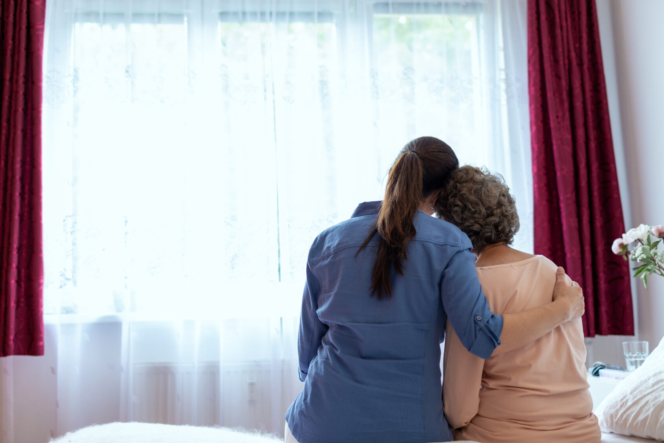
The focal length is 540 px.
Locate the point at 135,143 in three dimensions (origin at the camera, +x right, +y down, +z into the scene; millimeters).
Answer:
(-941, -372, 2604)

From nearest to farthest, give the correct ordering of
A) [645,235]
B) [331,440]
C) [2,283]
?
[331,440] < [645,235] < [2,283]

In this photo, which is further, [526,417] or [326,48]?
[326,48]

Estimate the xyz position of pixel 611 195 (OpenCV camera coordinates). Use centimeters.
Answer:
(137, -13, 267)

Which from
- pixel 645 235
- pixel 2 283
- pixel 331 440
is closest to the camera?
pixel 331 440

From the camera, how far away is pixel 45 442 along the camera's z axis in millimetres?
2446

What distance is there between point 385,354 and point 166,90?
197 centimetres

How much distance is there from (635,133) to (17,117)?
2945 mm

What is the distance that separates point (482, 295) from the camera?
1185 millimetres

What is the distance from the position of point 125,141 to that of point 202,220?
0.54m

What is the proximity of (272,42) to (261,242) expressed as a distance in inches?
38.8

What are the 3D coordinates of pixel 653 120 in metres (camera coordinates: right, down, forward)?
(1.49, -0.46, 2.52)

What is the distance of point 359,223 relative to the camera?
1267 mm

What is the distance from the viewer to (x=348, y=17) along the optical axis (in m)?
2.74

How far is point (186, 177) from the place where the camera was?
259cm

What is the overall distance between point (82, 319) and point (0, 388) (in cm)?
49

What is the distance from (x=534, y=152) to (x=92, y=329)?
2294 mm

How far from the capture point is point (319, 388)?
3.95 feet

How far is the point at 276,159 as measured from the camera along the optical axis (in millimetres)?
2635

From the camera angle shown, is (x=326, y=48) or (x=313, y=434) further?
(x=326, y=48)

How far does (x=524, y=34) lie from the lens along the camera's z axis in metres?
2.81

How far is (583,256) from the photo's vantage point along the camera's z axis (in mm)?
2609

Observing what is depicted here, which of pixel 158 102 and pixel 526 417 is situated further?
pixel 158 102
